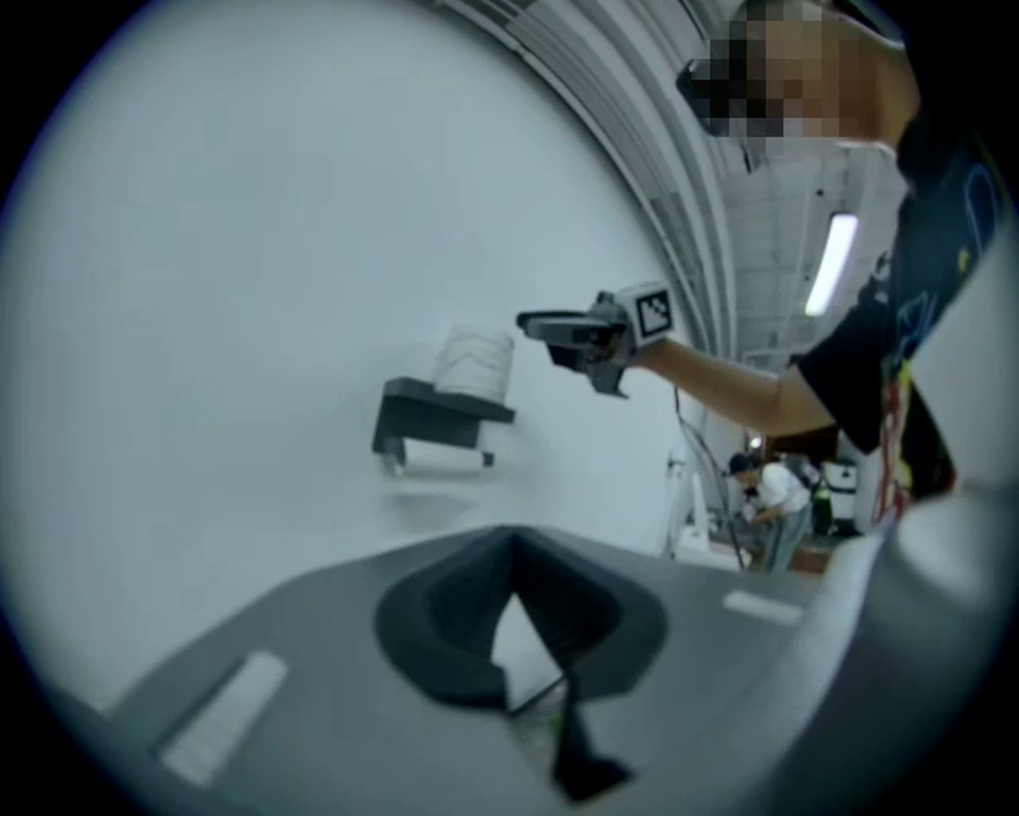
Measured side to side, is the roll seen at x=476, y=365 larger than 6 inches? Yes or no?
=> No.
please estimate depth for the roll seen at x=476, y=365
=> 11.8 inches.
